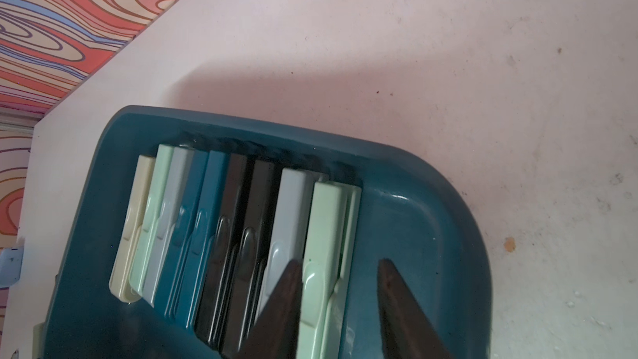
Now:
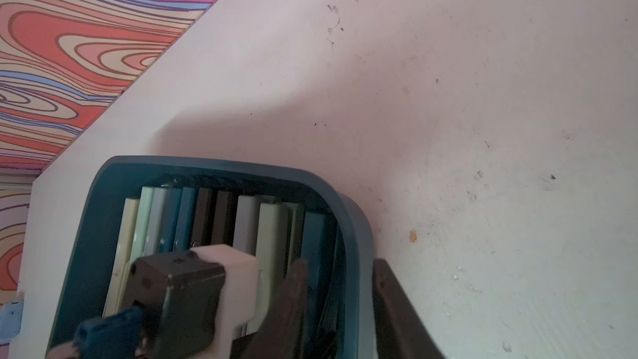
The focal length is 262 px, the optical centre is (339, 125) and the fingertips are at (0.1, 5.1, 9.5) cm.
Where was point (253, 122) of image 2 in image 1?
[294, 82]
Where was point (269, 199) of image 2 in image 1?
[317, 177]
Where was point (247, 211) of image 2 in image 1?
[295, 189]
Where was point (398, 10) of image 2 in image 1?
out of view
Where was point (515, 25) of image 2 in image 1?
out of view
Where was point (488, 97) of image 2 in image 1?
out of view
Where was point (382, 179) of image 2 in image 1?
[468, 169]
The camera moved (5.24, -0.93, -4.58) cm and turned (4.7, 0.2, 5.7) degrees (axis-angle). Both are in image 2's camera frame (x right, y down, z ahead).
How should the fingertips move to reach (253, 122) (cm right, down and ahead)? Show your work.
In image 1: (294, 82)
Lens distortion: small
Without the rotation = (294, 82) rotated by (-4.7, -0.2, -5.7) degrees = (291, 108)
Shift in x = 291 − 253 = 38 px
Pixels from centre = 291 − 339 = -48 px
Depth = (focal length × move right − pixels from centre × move ahead) ÷ shift = (262 × 5.24 − (-48) × (-4.58)) ÷ 38 = (1372.88 − 219.84) ÷ 38 = 1153.04 ÷ 38 = 30.3 cm
Right of the camera = (x − centre x) × depth ÷ focal length = (253 − 339) × 30.3 ÷ 262 = -9.9 cm
Down from the camera = (y − centre y) × depth ÷ focal length = (122 − 125) × 30.3 ÷ 262 = -0.3 cm
From the fingertips = (right, down, depth) − fingertips = (-9.9, -0.3, 30.3) − (0.1, 5.1, 9.5) = (-10.0, -5.4, 20.8) cm
Between the fingers? no
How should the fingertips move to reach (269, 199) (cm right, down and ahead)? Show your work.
In image 1: (317, 177)
Lens distortion: small
Without the rotation = (317, 177) rotated by (-4.7, -0.2, -5.7) degrees = (322, 202)
Shift in x = 322 − 269 = 53 px
Pixels from centre = 322 − 339 = -17 px
Depth = (focal length × move right − pixels from centre × move ahead) ÷ shift = (262 × 5.24 − (-17) × (-4.58)) ÷ 53 = (1372.88 − 77.86) ÷ 53 = 1295.02 ÷ 53 = 24.4 cm
Right of the camera ≈ -6.6 cm
Down from the camera ≈ 6.5 cm
From the fingertips = (right, down, depth) − fingertips = (-6.6, 6.5, 24.4) − (0.1, 5.1, 9.5) = (-6.7, 1.4, 14.9) cm
Between the fingers? no
